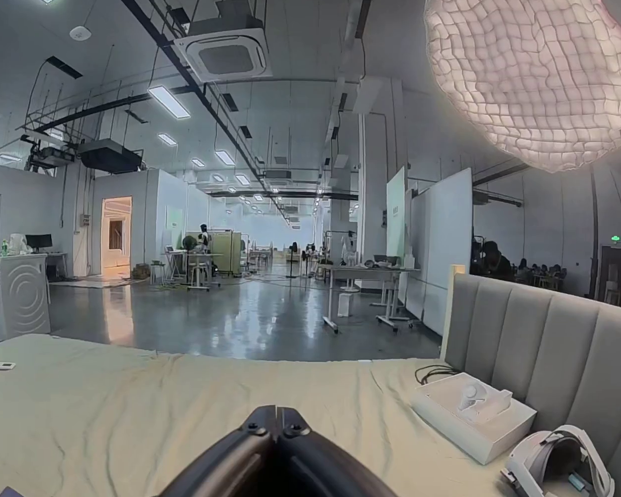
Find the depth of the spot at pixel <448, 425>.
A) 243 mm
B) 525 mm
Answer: B
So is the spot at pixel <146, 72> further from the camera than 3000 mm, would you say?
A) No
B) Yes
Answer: B
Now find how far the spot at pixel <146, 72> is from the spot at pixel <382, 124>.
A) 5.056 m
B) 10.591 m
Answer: A
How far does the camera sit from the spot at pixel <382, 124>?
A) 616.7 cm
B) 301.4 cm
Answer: A
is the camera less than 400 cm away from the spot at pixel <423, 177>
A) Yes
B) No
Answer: B
